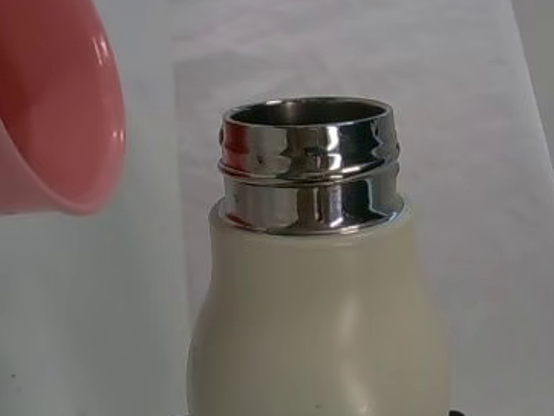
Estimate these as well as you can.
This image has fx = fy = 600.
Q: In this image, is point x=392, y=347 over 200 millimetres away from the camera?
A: Nope.
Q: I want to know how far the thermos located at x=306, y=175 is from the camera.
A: 132 millimetres.
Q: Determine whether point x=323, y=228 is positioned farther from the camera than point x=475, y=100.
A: Nope.
